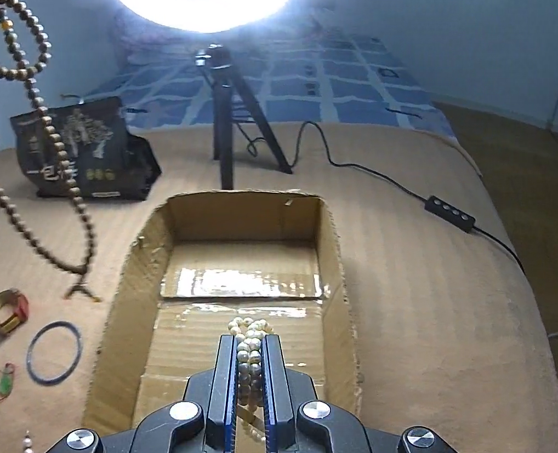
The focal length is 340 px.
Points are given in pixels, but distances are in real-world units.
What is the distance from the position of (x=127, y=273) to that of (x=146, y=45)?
1.06 m

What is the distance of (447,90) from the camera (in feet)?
4.96

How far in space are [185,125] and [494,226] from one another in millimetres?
572

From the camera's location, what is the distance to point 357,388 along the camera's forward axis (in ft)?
0.62

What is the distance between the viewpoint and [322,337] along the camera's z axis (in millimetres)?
281

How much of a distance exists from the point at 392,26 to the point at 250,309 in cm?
155.8

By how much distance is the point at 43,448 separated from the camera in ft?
0.63

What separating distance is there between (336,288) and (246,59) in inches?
36.74

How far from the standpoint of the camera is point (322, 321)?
0.958ft

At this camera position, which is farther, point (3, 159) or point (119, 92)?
point (119, 92)

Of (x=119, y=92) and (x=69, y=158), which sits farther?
(x=119, y=92)

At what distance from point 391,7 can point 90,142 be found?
1475mm

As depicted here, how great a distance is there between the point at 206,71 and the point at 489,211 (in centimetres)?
42.6

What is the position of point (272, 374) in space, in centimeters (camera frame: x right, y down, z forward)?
(-0.1, 4.2, 9.0)

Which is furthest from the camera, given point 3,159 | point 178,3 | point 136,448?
point 3,159

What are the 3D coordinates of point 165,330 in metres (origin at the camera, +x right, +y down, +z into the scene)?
(-0.103, 0.094, 0.284)

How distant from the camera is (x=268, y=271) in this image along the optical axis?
334mm

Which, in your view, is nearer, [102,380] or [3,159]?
[102,380]

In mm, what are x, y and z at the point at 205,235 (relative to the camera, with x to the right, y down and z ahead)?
(-80, 10, 362)

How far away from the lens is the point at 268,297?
31.0 centimetres

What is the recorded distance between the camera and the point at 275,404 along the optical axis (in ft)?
0.25

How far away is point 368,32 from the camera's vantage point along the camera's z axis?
4.464ft

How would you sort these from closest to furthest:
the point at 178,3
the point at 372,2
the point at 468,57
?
the point at 178,3 → the point at 372,2 → the point at 468,57
